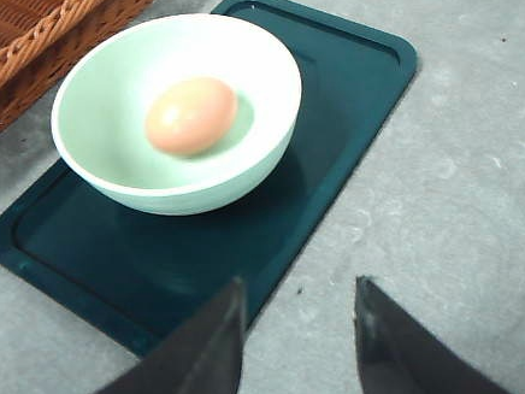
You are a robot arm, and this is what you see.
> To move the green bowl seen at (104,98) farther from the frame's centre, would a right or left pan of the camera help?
right
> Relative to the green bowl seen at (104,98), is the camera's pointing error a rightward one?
yes
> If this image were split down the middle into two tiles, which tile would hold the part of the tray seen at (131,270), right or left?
left
